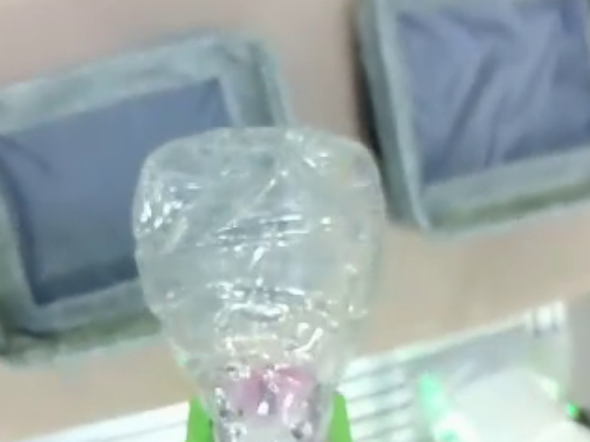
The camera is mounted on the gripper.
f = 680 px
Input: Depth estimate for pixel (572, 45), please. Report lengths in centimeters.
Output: approx. 64 cm
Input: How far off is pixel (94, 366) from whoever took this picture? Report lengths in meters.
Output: approx. 0.61 m
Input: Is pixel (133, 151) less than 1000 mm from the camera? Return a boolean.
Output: true
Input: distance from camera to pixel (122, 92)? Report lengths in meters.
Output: approx. 0.56 m
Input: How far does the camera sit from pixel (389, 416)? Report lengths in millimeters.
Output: approx. 853 mm
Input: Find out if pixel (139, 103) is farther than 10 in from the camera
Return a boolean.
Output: true
